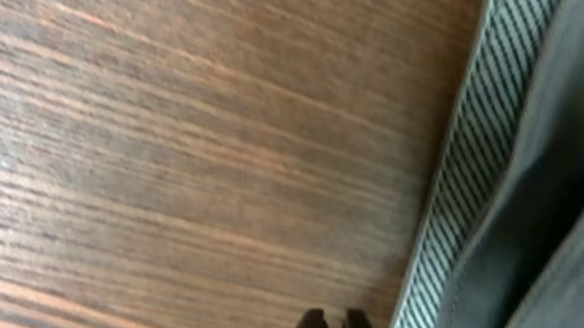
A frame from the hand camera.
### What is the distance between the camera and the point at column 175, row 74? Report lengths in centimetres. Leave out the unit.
10.5

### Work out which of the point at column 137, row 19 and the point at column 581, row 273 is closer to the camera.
point at column 137, row 19

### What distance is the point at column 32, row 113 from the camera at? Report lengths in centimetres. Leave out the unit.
10.5

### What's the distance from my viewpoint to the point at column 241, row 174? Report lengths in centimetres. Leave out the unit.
11.4

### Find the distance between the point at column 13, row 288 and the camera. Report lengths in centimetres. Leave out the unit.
11.9

